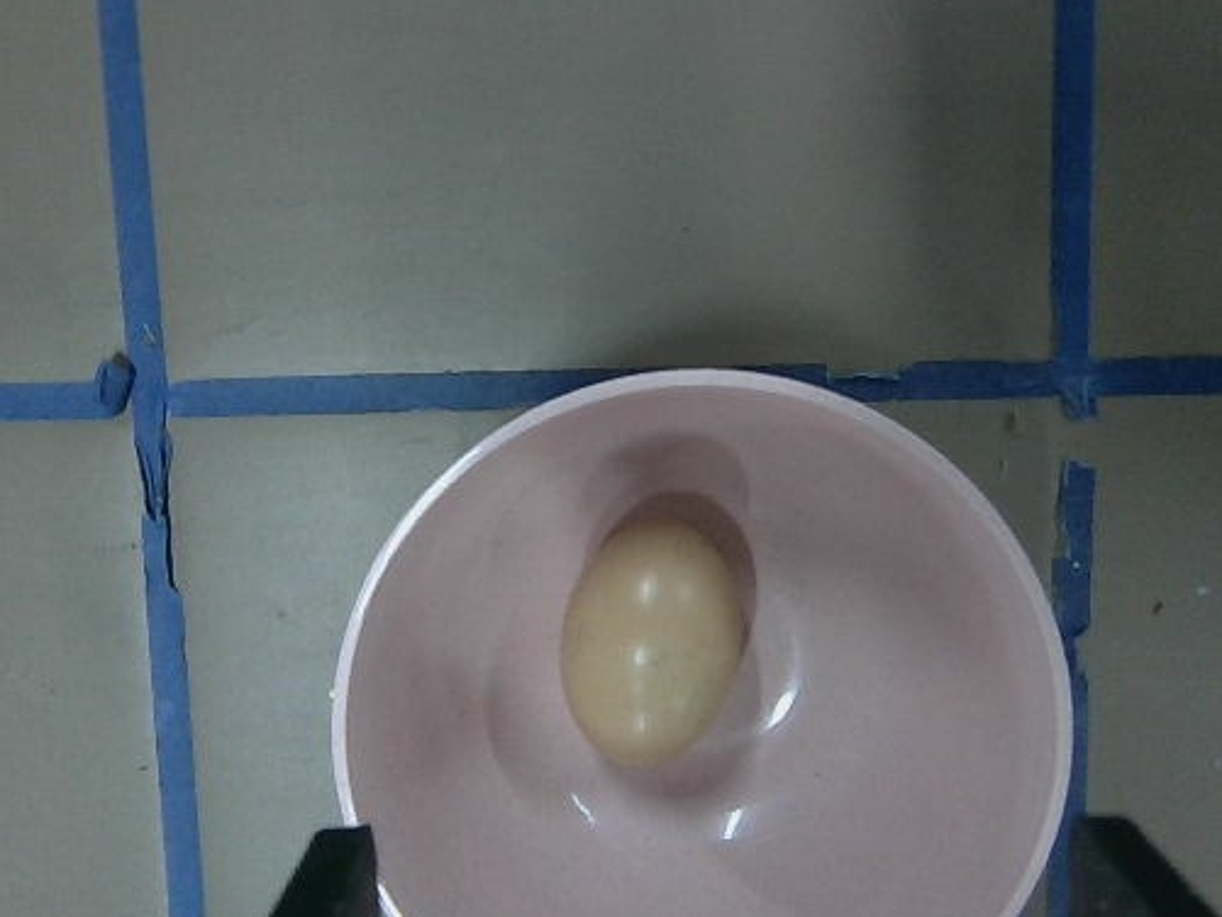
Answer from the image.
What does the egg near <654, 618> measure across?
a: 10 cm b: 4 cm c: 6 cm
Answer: b
